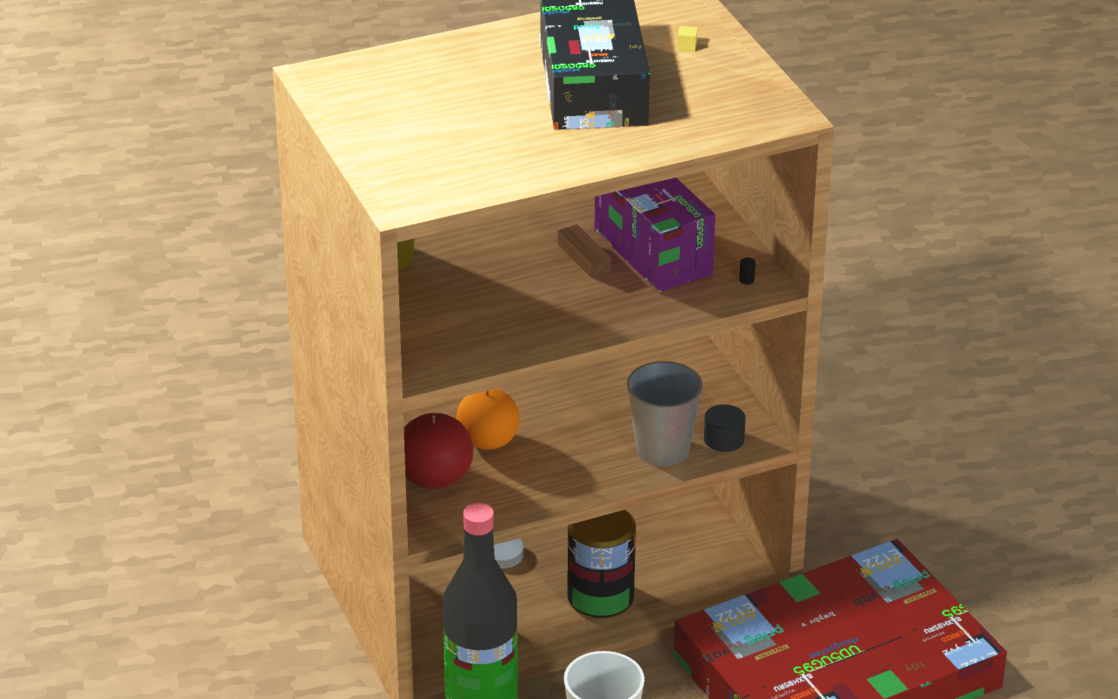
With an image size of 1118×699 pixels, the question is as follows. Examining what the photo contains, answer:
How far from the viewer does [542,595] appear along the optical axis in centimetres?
327.2

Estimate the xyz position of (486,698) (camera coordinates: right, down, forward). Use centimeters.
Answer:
(-7.4, 36.0, 304.5)

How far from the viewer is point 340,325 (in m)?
2.988

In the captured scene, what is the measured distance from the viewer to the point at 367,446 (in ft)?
9.844

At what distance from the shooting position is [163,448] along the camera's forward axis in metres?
3.503

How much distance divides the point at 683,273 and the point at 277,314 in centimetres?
83.6

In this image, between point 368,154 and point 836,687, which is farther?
point 836,687

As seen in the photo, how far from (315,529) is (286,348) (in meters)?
0.417

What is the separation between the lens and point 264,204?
3.917 meters

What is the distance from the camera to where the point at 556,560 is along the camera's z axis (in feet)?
10.889

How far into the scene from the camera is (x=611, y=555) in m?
3.184

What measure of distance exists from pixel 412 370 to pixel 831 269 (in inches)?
39.81

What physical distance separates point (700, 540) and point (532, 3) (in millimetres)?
1246

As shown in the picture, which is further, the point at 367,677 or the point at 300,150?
the point at 367,677

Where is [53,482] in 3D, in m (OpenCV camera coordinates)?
(-0.591, 0.156, 3.452)

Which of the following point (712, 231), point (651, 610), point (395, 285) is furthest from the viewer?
point (651, 610)

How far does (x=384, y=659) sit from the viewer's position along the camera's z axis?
10.313 ft
